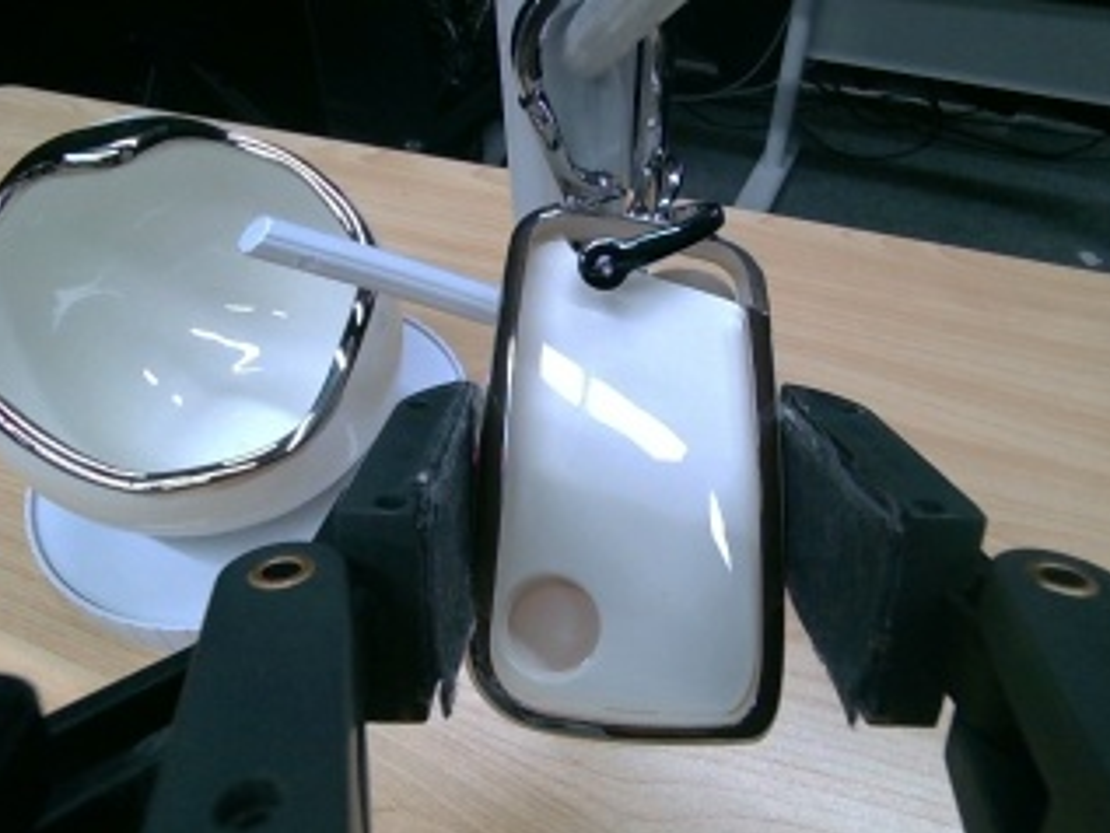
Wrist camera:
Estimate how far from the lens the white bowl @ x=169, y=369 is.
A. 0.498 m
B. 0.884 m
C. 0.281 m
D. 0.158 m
C
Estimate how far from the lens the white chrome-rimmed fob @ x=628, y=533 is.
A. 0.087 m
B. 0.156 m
A
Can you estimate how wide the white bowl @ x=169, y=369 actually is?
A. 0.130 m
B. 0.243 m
A
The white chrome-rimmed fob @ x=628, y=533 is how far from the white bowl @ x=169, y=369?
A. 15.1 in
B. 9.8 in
B
